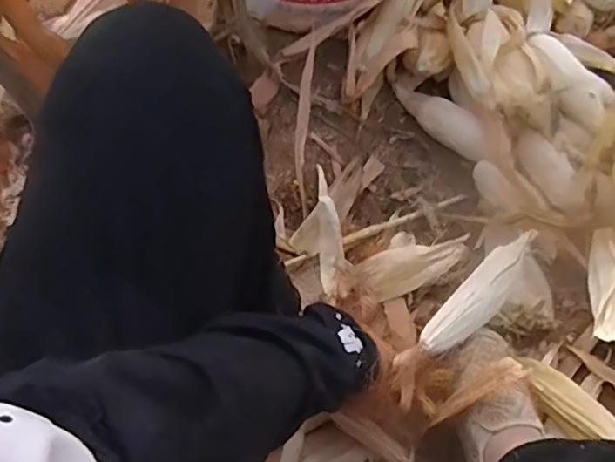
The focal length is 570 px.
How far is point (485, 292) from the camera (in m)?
0.599
